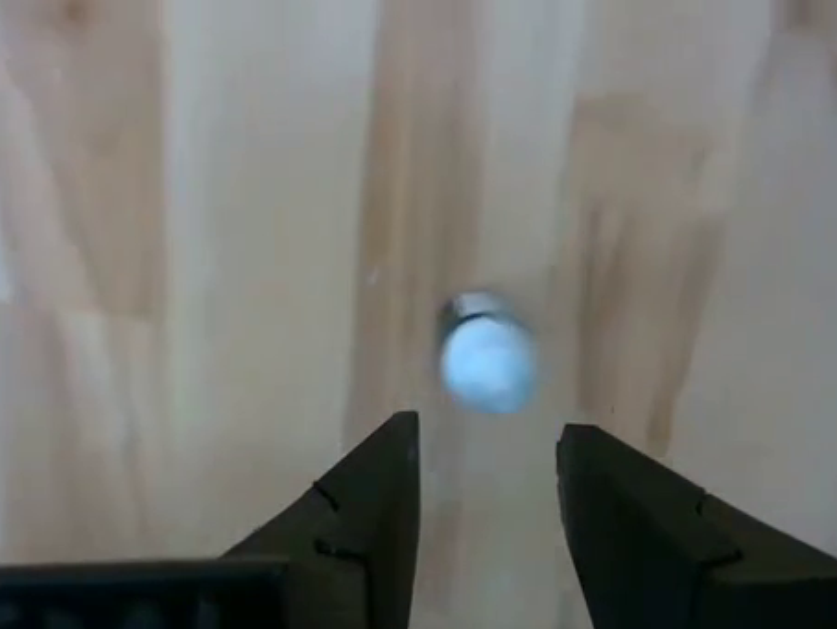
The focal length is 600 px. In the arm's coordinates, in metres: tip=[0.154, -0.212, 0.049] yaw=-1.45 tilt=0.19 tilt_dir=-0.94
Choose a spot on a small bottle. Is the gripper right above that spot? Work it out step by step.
Small bottle: at (487, 344)
Spot straight below the gripper: (466, 391)
Offset right in the image ≈ 0.005 m
Offset up in the image ≈ 0.010 m
Image right, in the arm's axes = (cos(yaw), sin(yaw)) = (cos(-1.45), sin(-1.45)) = (0.121, -0.993)
Image up, in the arm's axes = (-sin(yaw), cos(yaw)) = (0.993, 0.121)
Move = offset right × image right + offset up × image up = 0.005 × (0.121, -0.993) + 0.010 × (0.993, 0.121) = (0.011, -0.004) m
Goal = tip + move = (0.154, -0.212) + (0.011, -0.004) = (0.165, -0.216) m
Length of the move = √(0.011² + (-0.004)²) = 0.012 m
Lined up (within 0.02 m)? 0.012 < 0.02, so yes
